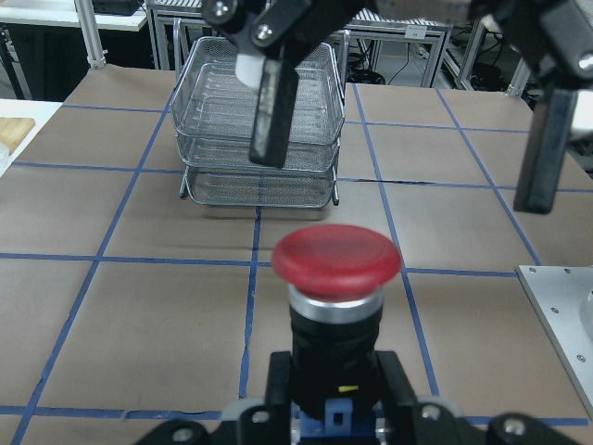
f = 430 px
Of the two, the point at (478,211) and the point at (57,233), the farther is the point at (478,211).
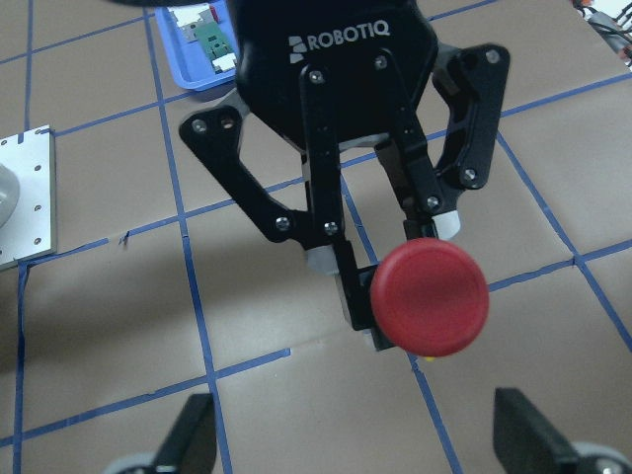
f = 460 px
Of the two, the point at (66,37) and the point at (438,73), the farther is the point at (66,37).
